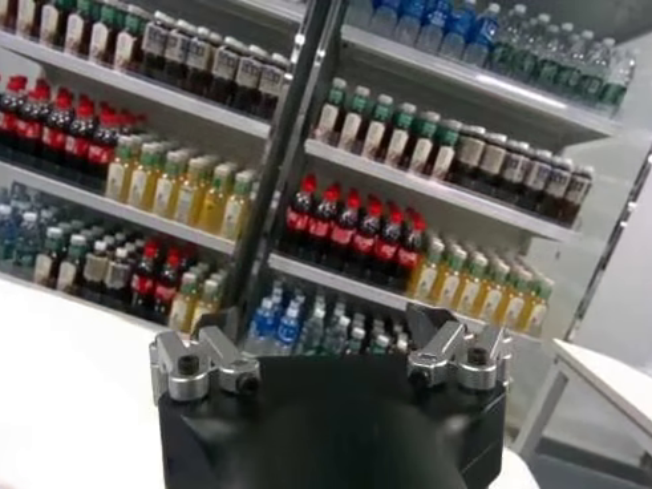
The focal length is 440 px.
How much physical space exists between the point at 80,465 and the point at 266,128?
3.579ft

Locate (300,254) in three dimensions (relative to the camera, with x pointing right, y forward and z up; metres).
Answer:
(-0.077, 1.357, -0.031)

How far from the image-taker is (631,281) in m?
1.966

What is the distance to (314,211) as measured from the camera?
1352mm

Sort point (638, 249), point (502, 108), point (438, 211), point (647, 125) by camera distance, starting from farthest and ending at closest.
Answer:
point (638, 249)
point (438, 211)
point (502, 108)
point (647, 125)

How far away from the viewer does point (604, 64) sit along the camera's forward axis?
125.5cm

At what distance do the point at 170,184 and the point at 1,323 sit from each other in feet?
3.000

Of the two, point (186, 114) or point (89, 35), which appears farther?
point (186, 114)

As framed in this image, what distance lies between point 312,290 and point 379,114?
636mm

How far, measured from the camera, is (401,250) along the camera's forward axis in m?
1.347

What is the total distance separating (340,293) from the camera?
1580mm

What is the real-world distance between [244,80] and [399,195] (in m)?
0.661

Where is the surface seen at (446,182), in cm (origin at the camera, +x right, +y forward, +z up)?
(36.7, 133.3, 18.7)

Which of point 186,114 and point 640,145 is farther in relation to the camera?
point 186,114

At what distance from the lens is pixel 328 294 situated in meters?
1.565

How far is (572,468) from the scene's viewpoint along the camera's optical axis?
2197mm

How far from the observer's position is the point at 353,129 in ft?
4.276

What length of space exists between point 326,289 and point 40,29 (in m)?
1.167

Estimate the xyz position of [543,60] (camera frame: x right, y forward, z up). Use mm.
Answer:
(629, 1257, 530)

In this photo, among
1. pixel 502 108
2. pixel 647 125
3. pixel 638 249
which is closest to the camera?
pixel 647 125

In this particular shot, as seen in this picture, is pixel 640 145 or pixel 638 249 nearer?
pixel 640 145

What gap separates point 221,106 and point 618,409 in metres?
1.273

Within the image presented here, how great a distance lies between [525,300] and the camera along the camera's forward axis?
53.35 inches
